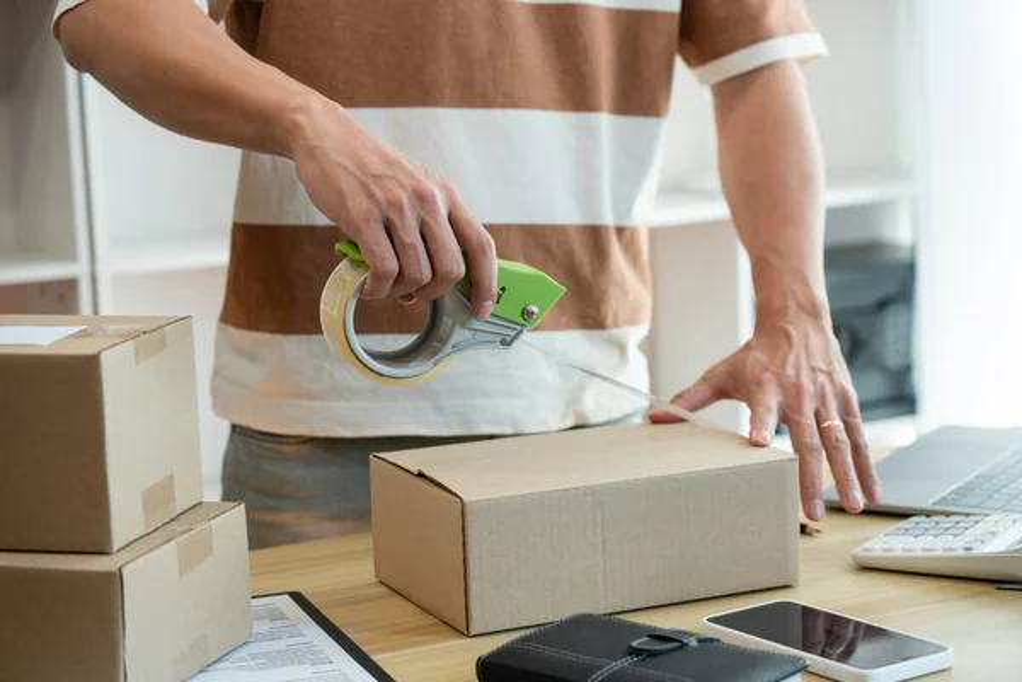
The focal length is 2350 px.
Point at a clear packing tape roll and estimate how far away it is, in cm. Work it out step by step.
Position in the image: (344, 324)
Edges: (327, 278), (397, 386)
Span in pixels = √((397 - 327)² + (386 - 278)²) = 129 px
Actual span ≈ 8.6 cm
Depth = focal length · actual span / span in pixels = 2350 · 8.6 / 129 = 156.7 cm
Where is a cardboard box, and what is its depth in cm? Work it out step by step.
Position in the image: (581, 524)
Edges: (373, 534), (796, 510)
Span in pixels = √((796 - 373)² + (534 - 510)²) = 424 px
Actual span ≈ 29.1 cm
Depth = focal length · actual span / span in pixels = 2350 · 29.1 / 424 = 161.3 cm
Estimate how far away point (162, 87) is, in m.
1.667
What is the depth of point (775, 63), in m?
2.008
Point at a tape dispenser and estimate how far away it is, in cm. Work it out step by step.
Position in the image: (440, 319)
Edges: (322, 329), (559, 299)
Span in pixels = √((559 - 322)² + (329 - 299)²) = 239 px
Actual span ≈ 16.7 cm
Depth = focal length · actual span / span in pixels = 2350 · 16.7 / 239 = 164.2 cm
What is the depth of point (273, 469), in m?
1.884
